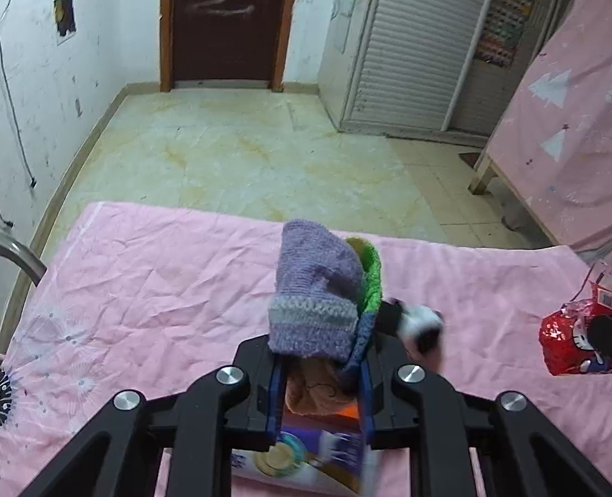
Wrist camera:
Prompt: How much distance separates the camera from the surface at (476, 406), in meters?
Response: 0.068 m

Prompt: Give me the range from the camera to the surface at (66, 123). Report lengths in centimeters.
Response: 121.8 cm

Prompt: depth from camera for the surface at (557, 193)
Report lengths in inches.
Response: 46.4 in

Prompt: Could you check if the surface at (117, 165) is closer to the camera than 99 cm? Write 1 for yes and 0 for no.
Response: 0

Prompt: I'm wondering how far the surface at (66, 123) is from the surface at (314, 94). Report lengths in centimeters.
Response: 174.7 cm

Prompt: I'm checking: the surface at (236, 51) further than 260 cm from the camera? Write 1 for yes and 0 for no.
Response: 0

